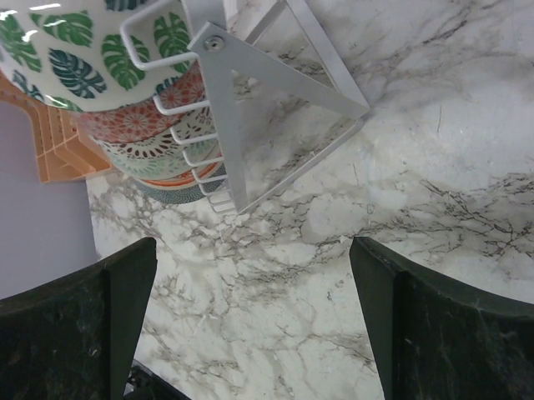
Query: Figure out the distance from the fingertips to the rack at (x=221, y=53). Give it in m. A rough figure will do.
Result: About 0.08 meters.
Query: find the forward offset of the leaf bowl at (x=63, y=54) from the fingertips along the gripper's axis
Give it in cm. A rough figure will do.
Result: Approximately 7 centimeters.
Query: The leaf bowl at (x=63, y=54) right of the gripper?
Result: no
